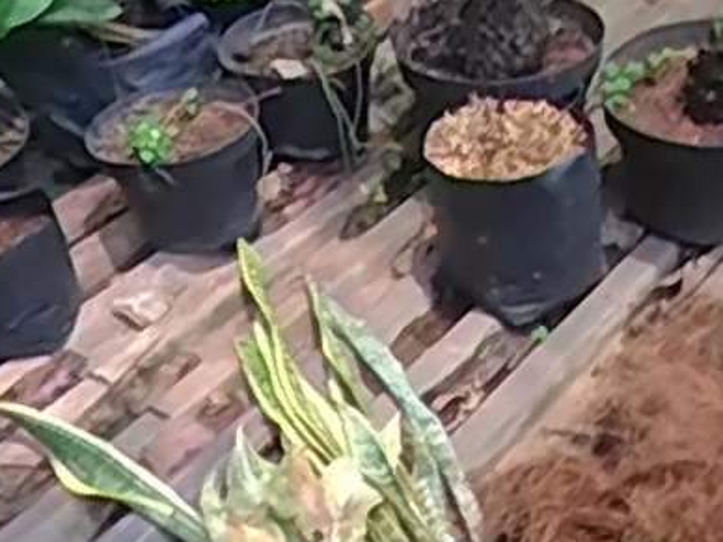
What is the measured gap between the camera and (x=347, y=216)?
4.112ft

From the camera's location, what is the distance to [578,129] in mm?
1072

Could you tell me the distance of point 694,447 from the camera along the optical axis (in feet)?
2.33

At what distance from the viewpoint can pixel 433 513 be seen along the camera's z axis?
0.90 meters

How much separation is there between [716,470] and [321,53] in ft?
2.41

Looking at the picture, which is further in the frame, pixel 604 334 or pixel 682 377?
pixel 604 334

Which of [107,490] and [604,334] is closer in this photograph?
[107,490]

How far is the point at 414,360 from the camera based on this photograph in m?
1.07

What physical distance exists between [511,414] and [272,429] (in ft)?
0.69

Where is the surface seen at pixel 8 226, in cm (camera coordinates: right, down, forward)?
(-32.6, -4.1, 112.8)

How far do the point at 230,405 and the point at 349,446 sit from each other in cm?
15.7

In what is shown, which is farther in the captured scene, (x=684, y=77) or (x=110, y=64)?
(x=110, y=64)

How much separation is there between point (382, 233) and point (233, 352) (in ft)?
0.63

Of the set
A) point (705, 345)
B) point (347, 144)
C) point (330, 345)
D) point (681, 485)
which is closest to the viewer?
point (681, 485)

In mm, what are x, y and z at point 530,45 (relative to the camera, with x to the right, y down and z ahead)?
(163, -218, 1148)

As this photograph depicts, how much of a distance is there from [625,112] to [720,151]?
0.10 m

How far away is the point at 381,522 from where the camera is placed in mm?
885

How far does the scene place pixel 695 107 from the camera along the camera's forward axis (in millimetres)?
1098

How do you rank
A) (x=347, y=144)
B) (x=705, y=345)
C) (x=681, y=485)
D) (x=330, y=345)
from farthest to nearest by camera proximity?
(x=347, y=144)
(x=330, y=345)
(x=705, y=345)
(x=681, y=485)

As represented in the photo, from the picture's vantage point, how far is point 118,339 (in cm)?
115.2

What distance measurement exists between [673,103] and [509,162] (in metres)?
0.19

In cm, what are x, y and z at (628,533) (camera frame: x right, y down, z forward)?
(16.8, 16.5, 72.6)

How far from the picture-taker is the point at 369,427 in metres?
0.98
